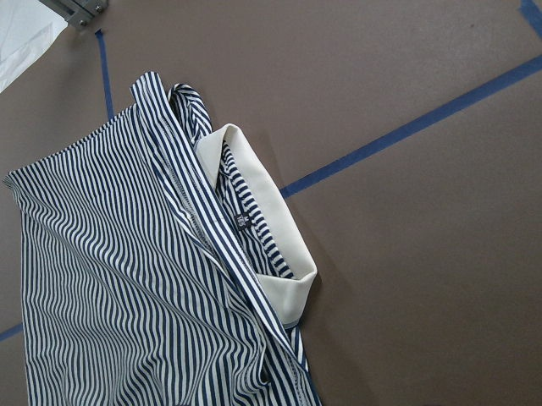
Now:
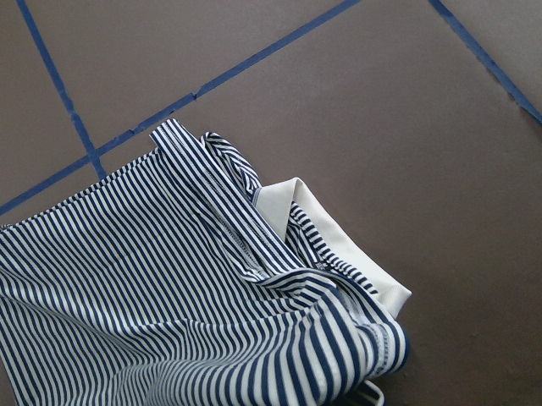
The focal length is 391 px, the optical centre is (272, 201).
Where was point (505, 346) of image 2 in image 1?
out of view
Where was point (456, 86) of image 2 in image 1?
out of view
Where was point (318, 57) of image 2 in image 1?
[390, 190]
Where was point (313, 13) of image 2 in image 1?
[394, 120]
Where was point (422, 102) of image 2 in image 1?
out of view
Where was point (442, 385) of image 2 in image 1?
out of view
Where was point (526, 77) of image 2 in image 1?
out of view
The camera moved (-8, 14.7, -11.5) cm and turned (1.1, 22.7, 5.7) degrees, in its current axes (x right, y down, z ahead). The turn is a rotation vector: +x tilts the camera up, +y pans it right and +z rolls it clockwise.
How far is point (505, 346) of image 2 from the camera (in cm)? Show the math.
In image 1: out of view, so can't triangulate
Depth by eye ~ 32.2 cm
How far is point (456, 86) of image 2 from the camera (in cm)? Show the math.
In image 1: out of view, so can't triangulate
Depth by eye ~ 38.2 cm
